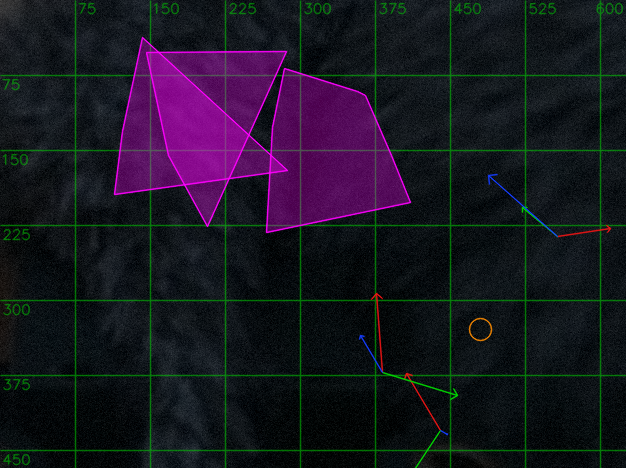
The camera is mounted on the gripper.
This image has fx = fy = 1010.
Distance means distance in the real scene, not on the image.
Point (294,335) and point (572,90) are 3.6 cm apart.
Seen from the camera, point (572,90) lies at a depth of 10.6 cm.
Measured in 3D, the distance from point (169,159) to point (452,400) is 3.7 cm.
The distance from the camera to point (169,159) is 10.4 cm.
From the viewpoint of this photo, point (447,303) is 10.3 cm away.
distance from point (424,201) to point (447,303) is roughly 1.1 cm
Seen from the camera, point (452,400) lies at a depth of 10.1 cm.
